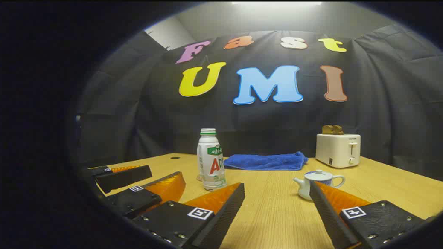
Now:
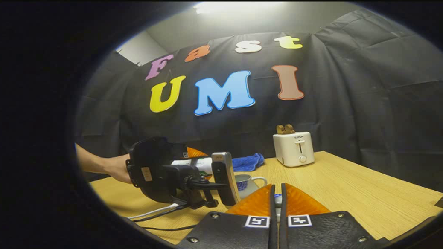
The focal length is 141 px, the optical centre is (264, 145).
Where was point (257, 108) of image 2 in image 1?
[302, 105]
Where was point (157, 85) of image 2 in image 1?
[190, 69]
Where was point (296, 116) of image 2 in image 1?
[338, 118]
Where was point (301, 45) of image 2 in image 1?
[344, 49]
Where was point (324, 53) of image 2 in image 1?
[365, 60]
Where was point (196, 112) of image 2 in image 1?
[235, 101]
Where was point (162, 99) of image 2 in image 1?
[196, 84]
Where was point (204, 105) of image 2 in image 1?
[246, 94]
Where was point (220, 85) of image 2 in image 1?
[266, 76]
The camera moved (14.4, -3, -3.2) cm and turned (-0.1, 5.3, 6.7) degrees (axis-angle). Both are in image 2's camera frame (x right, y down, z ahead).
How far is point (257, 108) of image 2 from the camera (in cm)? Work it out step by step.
In image 1: (302, 105)
Lens distortion: too large to triangulate
Depth by eye ≈ 71.9 cm
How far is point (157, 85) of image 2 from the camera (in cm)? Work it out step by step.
In image 1: (190, 69)
Lens distortion: too large to triangulate
Depth by eye ≈ 71.5 cm
